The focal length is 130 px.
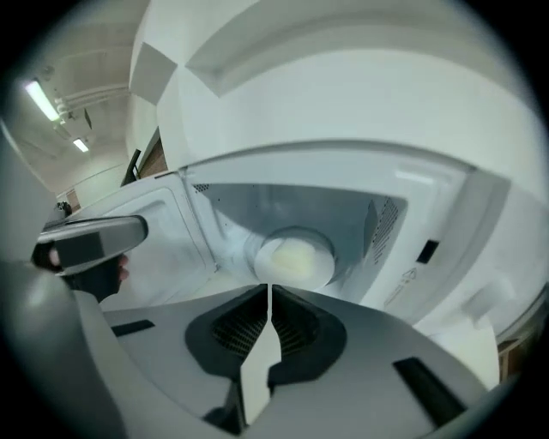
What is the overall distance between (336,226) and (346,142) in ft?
0.992

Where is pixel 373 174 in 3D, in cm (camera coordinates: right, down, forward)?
(6.1, -2.8, 6.6)

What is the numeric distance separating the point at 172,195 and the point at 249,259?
0.195 metres

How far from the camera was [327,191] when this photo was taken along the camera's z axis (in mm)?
336

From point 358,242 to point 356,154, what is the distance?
26.8 centimetres

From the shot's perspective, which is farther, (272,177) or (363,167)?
(272,177)

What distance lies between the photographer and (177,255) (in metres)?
0.214

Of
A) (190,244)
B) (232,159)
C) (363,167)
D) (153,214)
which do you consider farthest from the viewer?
(190,244)

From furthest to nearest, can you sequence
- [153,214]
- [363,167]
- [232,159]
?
[153,214] > [232,159] > [363,167]

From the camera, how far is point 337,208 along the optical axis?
331mm

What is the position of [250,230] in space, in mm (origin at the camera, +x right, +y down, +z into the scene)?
(-71, 32, 363)

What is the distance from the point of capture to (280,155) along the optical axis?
0.305 ft

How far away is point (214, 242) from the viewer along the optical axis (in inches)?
10.58

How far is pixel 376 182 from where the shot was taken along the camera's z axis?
0.221 ft

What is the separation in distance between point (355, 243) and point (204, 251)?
343 mm

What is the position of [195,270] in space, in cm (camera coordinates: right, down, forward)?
(-17.5, 11.3, 24.8)

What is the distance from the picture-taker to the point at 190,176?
0.184m

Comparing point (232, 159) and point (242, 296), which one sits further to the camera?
point (232, 159)

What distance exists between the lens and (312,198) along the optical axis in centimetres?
36.4

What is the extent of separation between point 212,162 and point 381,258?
0.709 feet

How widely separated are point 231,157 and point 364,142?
114mm

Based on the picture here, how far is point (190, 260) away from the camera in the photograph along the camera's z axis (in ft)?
0.775

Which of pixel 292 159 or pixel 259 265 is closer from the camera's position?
pixel 292 159
